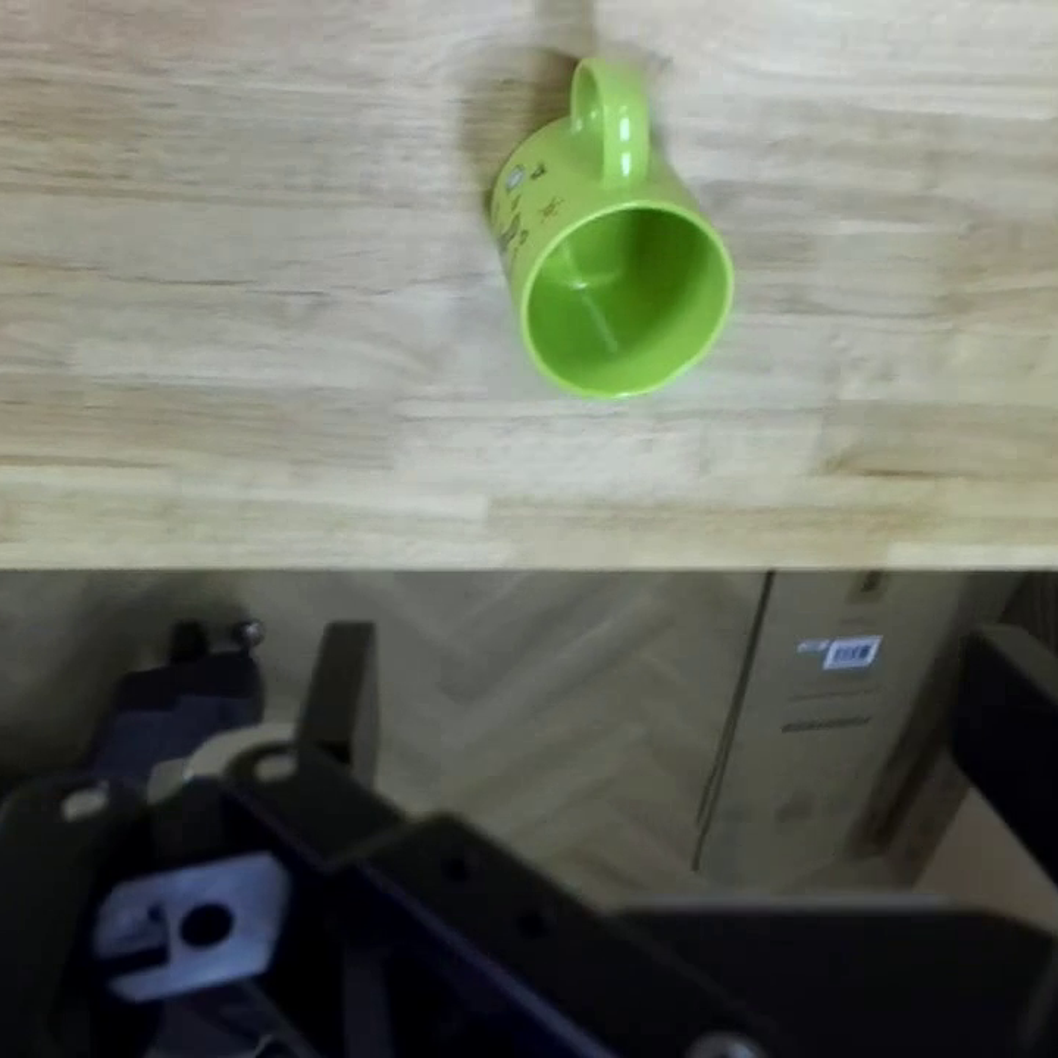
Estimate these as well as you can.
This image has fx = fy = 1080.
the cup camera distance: 0.506 m.
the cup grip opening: 0.075 m.
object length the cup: 0.121 m.
